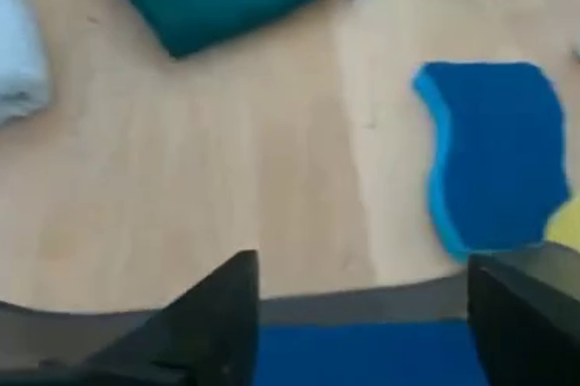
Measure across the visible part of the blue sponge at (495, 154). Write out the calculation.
Physical span ≈ 6.5 cm
Edge pixels: (434, 162), (564, 147)
Span in pixels = sqrt((564 - 434)^2 + (162 - 147)^2) = 131 px
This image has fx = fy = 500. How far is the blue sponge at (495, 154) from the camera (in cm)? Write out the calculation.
Distance = focal length * physical span / span in pixels = 500 * 6.5 / 131 = 24.8 cm
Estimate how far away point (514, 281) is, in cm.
9.0
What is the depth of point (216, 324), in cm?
7.1
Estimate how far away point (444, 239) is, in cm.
22.1
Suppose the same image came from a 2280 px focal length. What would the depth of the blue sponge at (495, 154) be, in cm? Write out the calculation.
Distance = focal length * physical span / span in pixels = 2280 * 6.5 / 131 = 113.1 cm
